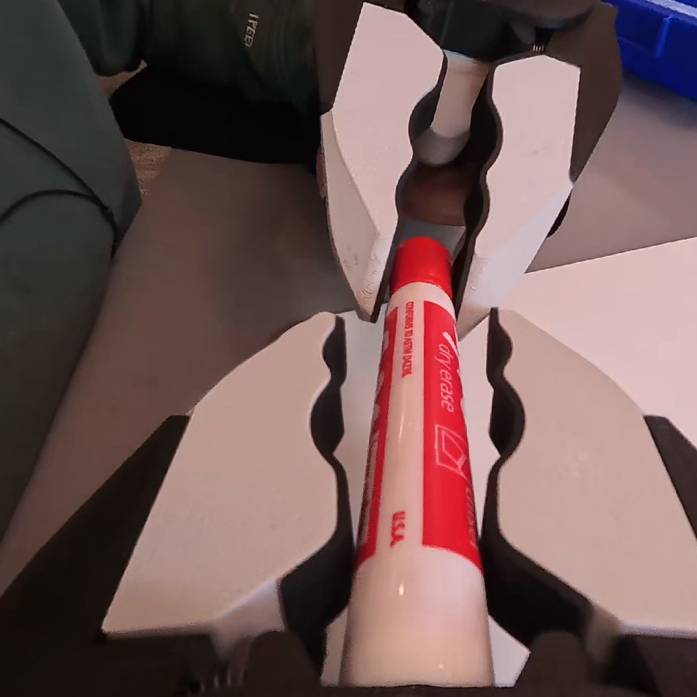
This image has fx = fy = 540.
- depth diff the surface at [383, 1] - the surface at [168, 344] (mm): -95
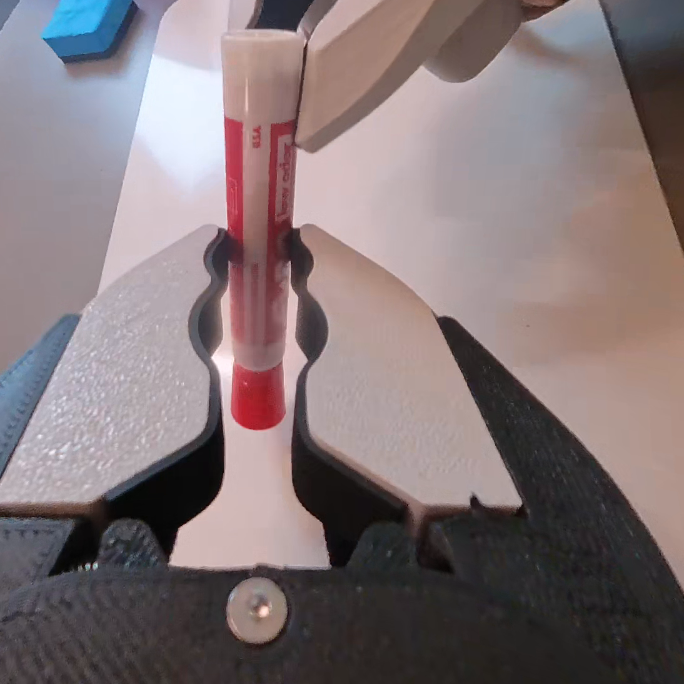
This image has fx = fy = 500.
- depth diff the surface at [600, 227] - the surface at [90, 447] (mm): 120
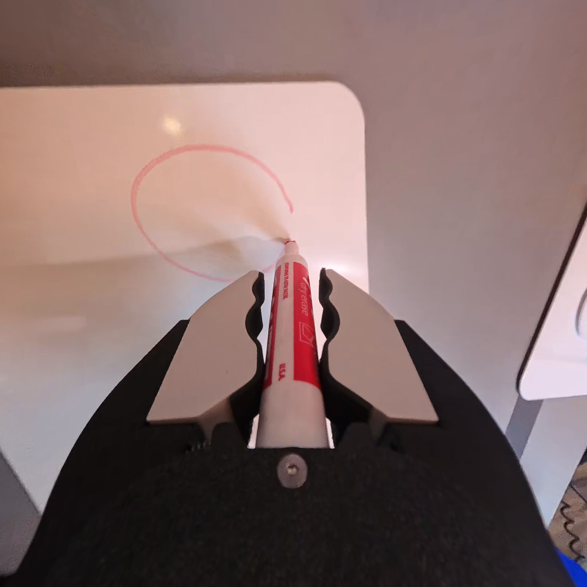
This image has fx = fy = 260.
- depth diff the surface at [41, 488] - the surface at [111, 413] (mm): 89
